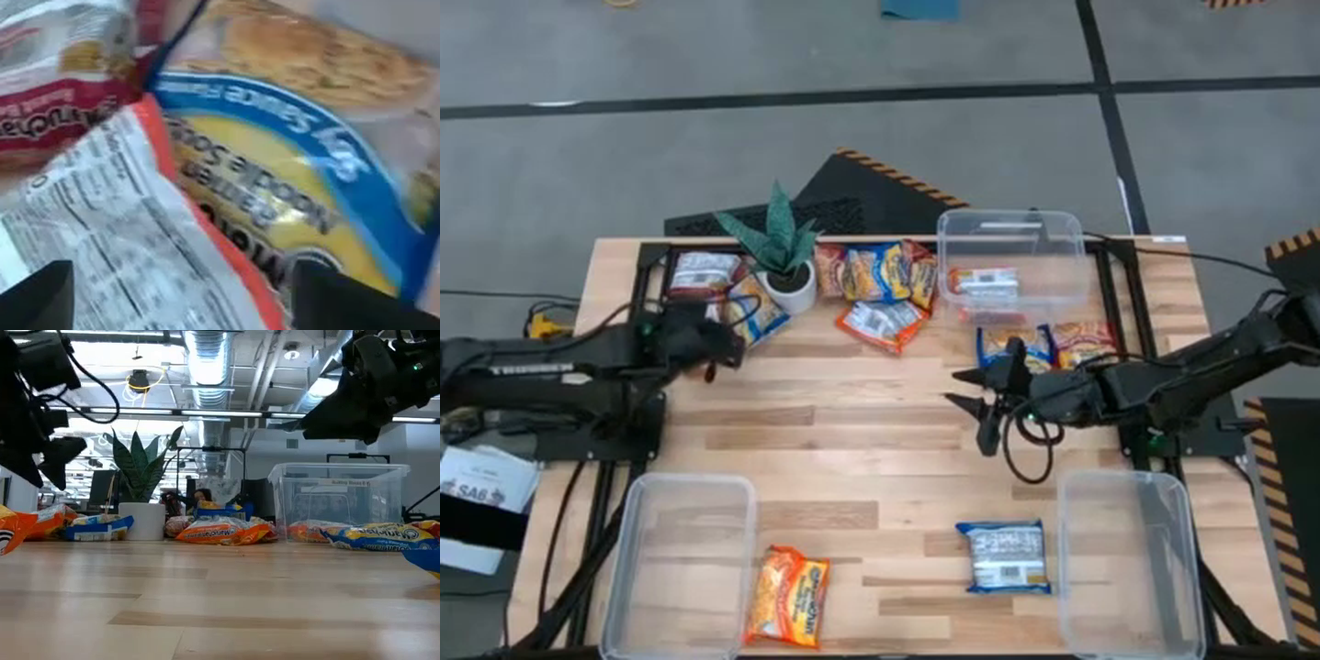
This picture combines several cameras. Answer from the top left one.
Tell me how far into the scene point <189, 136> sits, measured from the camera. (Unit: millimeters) approximately 186 millimeters
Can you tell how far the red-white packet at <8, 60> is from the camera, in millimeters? approximately 189 millimeters
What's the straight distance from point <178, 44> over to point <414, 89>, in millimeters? approximately 87 millimeters
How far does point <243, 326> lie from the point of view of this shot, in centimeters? approximately 15.3 centimeters
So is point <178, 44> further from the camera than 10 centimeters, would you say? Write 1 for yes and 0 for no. 1
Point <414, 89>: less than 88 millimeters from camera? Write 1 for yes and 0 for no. 0
